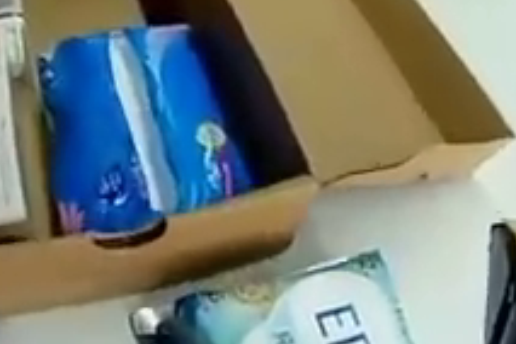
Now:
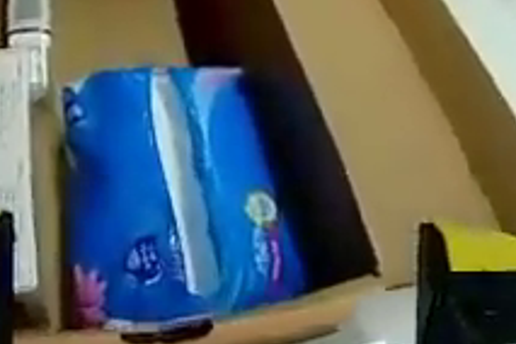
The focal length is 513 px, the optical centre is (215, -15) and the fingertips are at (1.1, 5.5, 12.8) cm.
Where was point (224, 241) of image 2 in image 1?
[179, 164]
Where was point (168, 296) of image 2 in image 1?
[134, 212]
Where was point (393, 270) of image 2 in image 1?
[324, 169]
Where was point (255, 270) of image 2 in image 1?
[209, 186]
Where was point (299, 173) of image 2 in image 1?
[240, 103]
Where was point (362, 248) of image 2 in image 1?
[294, 154]
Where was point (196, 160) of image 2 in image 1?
[152, 103]
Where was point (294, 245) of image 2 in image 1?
[241, 162]
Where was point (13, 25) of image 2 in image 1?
out of view
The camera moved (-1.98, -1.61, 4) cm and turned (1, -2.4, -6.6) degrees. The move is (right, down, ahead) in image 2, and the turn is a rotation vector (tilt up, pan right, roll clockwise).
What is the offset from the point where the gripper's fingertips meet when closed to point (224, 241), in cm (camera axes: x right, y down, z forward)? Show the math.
In image 1: (179, 164)
Lens distortion: too large to triangulate
Depth ~ 18.1 cm
Right of the camera ~ 0.3 cm
Down from the camera ~ 9.9 cm
From the fingertips = (right, down, depth) - fingertips = (0.3, 9.9, 18.1) - (1.1, 5.5, 12.8) = (-0.8, 4.4, 5.3) cm
Would the fingertips close on that exact spot? no
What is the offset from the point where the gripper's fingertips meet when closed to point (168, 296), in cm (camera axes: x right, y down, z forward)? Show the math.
In image 1: (134, 212)
Lens distortion: too large to triangulate
Depth ~ 16.2 cm
Right of the camera ~ -1.7 cm
Down from the camera ~ 11.4 cm
From the fingertips = (right, down, depth) - fingertips = (-1.7, 11.4, 16.2) - (1.1, 5.5, 12.8) = (-2.8, 5.9, 3.4) cm
Would the fingertips close on that exact spot? no
